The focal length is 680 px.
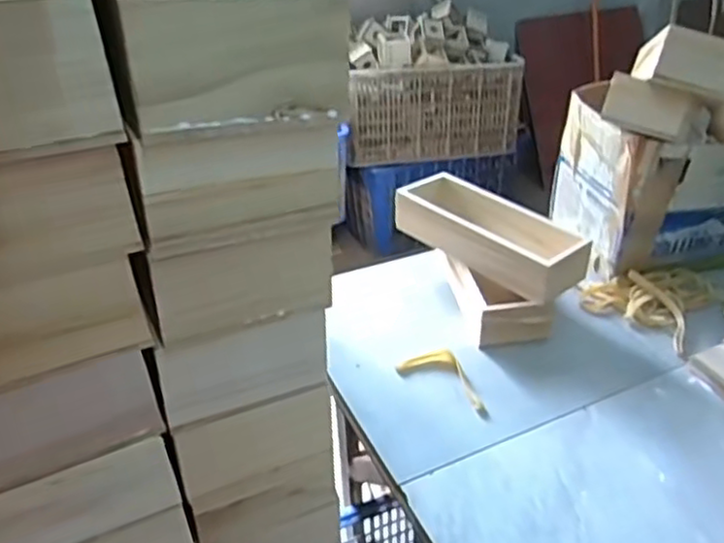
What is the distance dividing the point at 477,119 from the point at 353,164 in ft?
1.392

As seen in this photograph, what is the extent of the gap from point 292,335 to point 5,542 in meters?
0.193

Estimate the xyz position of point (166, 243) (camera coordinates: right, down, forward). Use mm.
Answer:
(-96, -14, 361)

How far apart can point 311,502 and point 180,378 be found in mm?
181

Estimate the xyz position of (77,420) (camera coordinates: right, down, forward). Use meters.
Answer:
(-0.153, 0.081, 0.398)

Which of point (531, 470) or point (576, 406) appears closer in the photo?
point (531, 470)

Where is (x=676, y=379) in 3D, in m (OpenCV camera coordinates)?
(0.400, 0.136, 0.819)

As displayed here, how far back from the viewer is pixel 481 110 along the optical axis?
215.3cm

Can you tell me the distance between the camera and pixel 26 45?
28.1 cm

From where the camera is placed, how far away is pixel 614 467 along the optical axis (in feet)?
2.320

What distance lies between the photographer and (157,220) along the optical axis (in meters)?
0.351

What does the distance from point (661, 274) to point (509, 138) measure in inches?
51.07

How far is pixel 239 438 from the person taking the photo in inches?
17.94

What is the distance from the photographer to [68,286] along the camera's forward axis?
358 mm

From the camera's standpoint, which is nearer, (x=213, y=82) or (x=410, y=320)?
(x=213, y=82)

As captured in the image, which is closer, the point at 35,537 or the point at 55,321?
the point at 55,321

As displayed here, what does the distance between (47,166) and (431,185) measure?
76.6cm

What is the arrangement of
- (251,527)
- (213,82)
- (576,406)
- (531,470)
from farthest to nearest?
(576,406), (531,470), (251,527), (213,82)

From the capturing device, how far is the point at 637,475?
27.47 inches

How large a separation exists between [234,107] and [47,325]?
0.480ft

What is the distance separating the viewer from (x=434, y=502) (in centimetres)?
68.9

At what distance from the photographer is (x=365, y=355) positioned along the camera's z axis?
885 millimetres

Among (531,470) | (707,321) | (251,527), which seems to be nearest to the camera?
(251,527)
